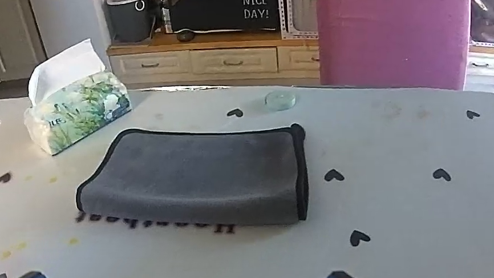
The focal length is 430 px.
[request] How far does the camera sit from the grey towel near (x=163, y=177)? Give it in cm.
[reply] 57.2 centimeters
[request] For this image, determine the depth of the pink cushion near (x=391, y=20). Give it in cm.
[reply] 166.3 centimeters
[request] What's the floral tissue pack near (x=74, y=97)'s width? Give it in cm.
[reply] 17.4 centimeters
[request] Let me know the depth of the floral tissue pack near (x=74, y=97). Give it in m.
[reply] 0.688 meters
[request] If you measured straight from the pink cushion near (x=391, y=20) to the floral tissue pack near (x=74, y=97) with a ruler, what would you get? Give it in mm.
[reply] 1565 millimeters
